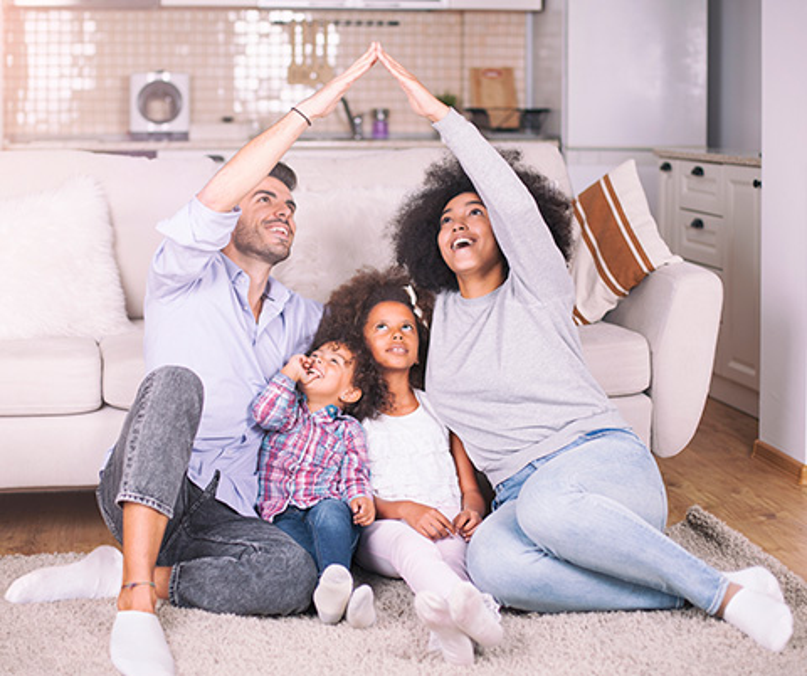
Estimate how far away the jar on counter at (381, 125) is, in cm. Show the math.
Edges: (380, 108), (380, 139)
True span ≈ 16.7 cm
Apparent span = 139 − 108 = 31 px
Focal length ≈ 1070 px
Depth = focal length × true span ÷ apparent span = 1070 × 16.7 ÷ 31 = 576.4 cm
